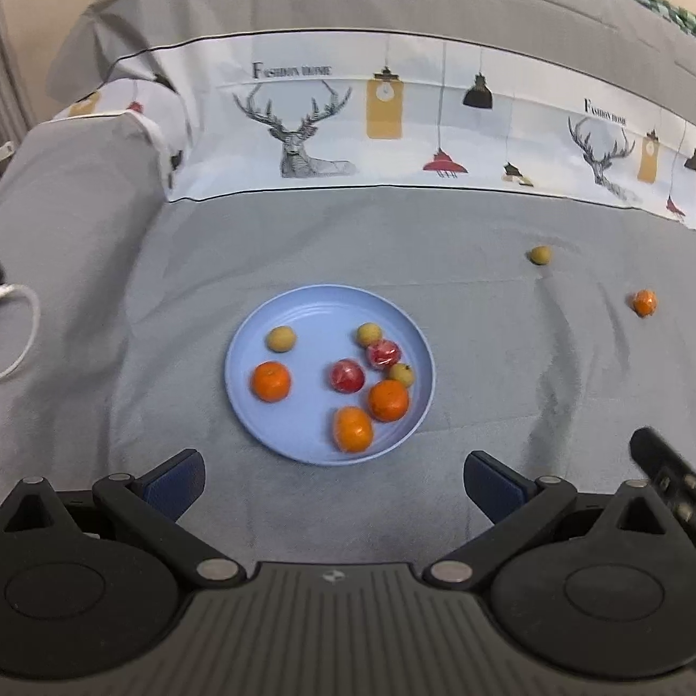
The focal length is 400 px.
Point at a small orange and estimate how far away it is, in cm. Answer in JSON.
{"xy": [269, 380], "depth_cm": 35.5}
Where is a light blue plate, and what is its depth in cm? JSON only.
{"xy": [326, 315], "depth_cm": 42.2}
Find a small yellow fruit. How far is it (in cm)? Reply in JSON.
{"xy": [281, 339], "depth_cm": 39.0}
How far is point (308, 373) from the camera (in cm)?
38.8
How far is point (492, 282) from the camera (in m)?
0.47
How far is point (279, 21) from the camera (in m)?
0.45
